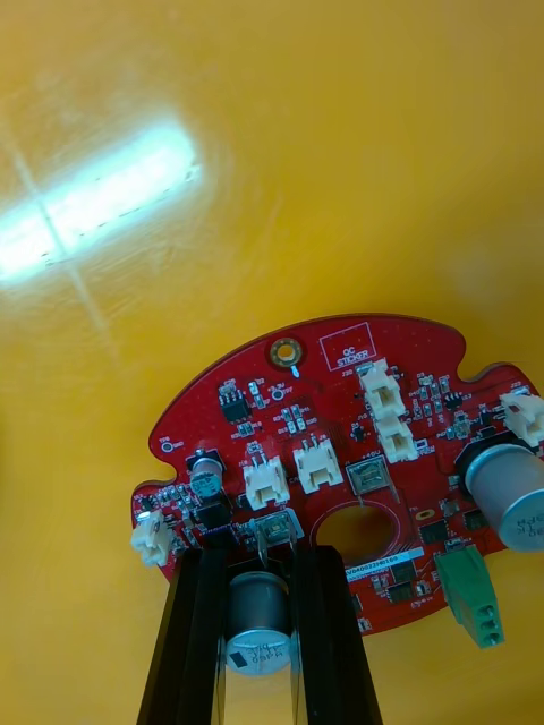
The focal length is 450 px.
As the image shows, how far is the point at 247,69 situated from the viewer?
0.291ft

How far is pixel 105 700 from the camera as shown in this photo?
0.427 feet

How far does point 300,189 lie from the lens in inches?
3.69

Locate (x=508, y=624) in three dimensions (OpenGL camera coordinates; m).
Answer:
(0.066, -0.074, -0.118)

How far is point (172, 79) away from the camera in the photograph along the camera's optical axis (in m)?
0.090

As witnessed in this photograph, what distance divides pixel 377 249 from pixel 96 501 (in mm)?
92

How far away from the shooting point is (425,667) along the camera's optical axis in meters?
0.123

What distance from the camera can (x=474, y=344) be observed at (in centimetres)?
10.0

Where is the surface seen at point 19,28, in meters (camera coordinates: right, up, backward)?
(-0.049, 0.065, -0.089)

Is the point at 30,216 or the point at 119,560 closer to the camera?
the point at 30,216

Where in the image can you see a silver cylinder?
(257, 629)

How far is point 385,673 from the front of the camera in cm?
12.4

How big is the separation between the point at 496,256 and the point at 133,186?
0.261 feet

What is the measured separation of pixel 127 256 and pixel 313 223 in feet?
0.136

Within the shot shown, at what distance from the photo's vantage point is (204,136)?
0.092 metres

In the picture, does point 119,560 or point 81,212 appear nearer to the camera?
point 81,212

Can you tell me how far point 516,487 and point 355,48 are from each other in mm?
92

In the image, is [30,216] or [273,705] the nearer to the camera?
[30,216]
